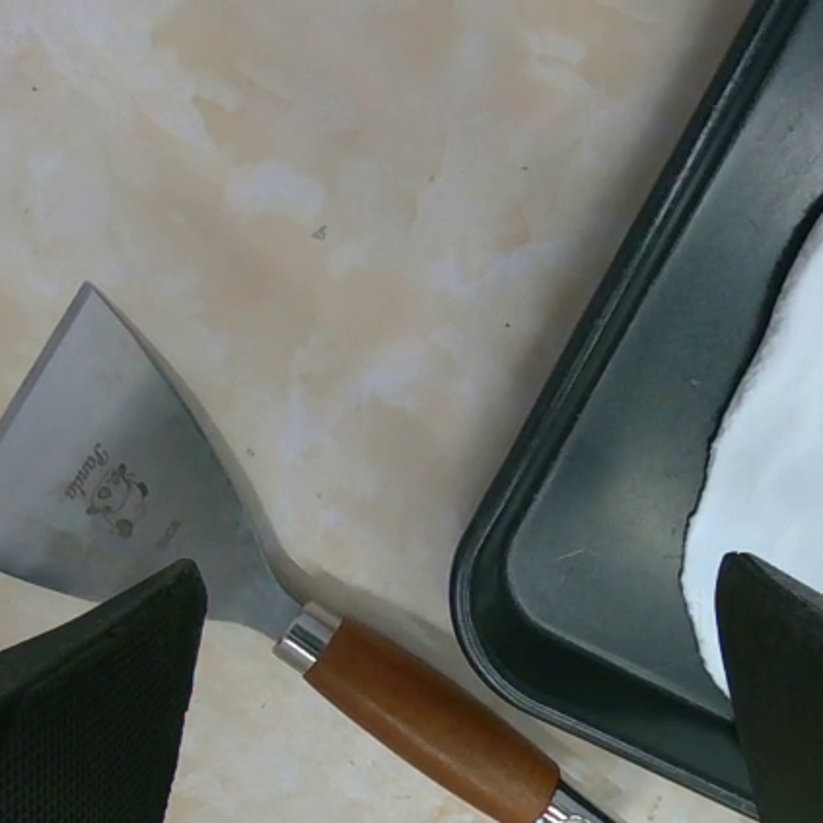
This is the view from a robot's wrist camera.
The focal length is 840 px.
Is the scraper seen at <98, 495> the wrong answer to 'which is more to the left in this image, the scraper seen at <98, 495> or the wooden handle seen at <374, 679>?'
no
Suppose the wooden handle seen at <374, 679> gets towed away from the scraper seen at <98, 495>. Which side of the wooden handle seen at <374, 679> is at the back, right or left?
left
